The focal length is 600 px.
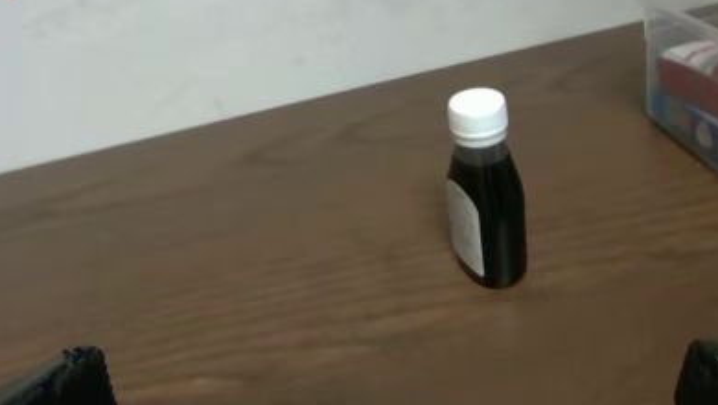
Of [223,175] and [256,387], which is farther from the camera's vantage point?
[223,175]

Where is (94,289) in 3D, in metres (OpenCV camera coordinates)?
(-0.181, 0.059, 0.421)

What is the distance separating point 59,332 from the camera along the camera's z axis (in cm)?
39.1

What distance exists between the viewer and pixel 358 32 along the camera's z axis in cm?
58.6

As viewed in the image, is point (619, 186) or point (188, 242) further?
point (188, 242)

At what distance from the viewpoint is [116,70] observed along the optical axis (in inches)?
22.49

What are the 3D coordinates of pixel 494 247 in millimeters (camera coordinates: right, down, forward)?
(74, 24, 328)

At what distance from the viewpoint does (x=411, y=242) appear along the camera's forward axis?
0.396 meters

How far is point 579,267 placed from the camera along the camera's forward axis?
1.140ft

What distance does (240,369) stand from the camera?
1.102 ft

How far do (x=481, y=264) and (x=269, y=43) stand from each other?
34.5cm

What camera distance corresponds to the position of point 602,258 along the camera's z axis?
35.1cm

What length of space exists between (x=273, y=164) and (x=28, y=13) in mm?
261

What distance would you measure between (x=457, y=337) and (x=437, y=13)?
1.226 ft

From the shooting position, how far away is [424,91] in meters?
0.584

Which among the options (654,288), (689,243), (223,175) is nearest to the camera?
(654,288)

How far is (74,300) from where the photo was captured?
16.28 inches

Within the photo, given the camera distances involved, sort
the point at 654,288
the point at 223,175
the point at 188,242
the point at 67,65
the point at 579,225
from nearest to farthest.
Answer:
the point at 654,288 < the point at 579,225 < the point at 188,242 < the point at 223,175 < the point at 67,65

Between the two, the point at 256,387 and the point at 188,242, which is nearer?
the point at 256,387

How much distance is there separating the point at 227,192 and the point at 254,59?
16.0 cm

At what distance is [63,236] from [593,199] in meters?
0.405

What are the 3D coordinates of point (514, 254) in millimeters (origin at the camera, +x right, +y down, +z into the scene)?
(87, 29, 335)

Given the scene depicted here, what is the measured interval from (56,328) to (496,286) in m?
0.278
